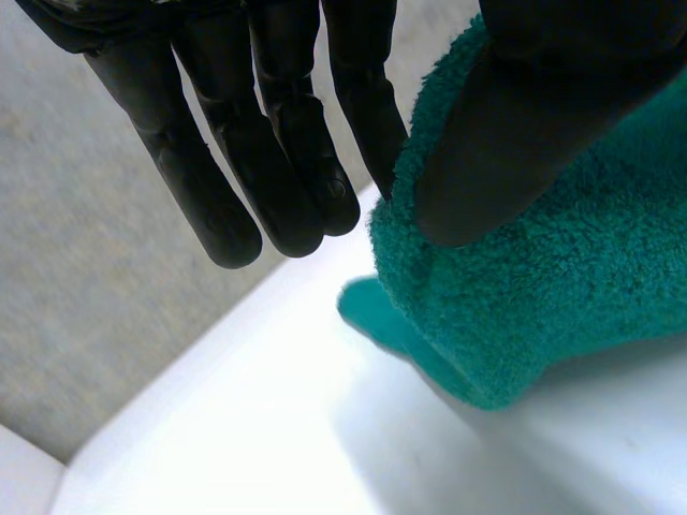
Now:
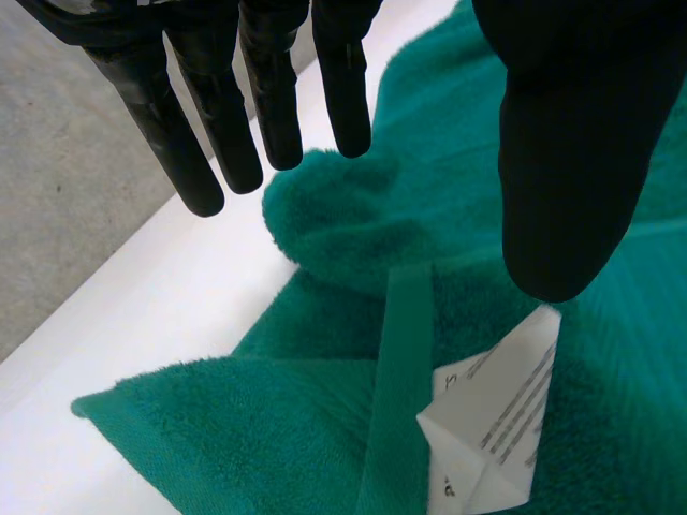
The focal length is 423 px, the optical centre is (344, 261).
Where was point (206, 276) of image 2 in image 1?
[294, 343]
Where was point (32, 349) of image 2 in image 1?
[163, 385]
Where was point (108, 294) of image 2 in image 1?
[221, 348]
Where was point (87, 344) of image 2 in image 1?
[204, 387]
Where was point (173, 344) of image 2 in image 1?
[267, 394]
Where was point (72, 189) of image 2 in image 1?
[203, 264]
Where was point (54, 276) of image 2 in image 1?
[182, 329]
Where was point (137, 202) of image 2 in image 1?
[247, 275]
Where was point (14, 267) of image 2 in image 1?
[157, 321]
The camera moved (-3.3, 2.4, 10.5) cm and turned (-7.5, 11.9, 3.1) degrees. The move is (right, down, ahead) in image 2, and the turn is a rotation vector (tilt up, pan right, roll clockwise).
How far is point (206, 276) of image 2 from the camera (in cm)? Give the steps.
In image 1: (294, 343)
Lens distortion: small
Corrected for the turn = (294, 343) rotated by (7.5, -11.9, -3.1) degrees = (206, 294)
Disparity in y = 294 - 276 = 18 px
Pixels from centre = 294 - 261 = 33 px
Depth = (focal length * move down - pixels from centre * move ahead) / disparity = (423 * 2.4 - 33 * 10.5) / 18 = (1015.2 - 346.5) / 18 = 668.7 / 18 = 37.2 cm
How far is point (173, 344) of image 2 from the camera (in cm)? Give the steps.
In image 1: (267, 394)
Lens distortion: small
Corrected for the turn = (267, 394) rotated by (7.5, -11.9, -3.1) degrees = (182, 348)
Disparity in x = 182 - 173 = 9 px, too small to triangulate
Depth ≈ 32.4 cm
